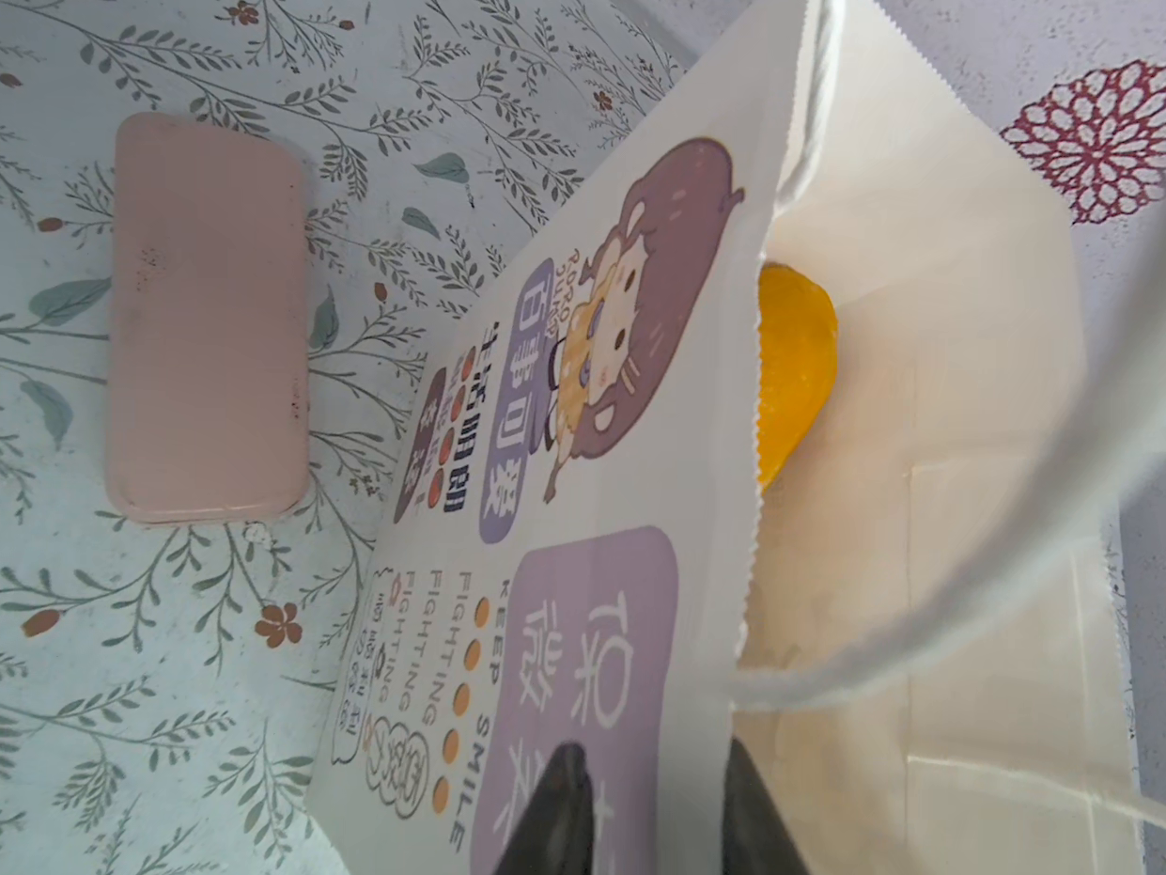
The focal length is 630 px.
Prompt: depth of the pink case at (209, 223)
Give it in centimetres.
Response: 27 cm, roughly.

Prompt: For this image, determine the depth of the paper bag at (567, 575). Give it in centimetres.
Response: Somewhere near 14 cm.

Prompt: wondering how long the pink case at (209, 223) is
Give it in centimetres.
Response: 16 cm, roughly.

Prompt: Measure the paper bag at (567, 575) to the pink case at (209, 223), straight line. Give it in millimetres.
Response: Around 246 mm.

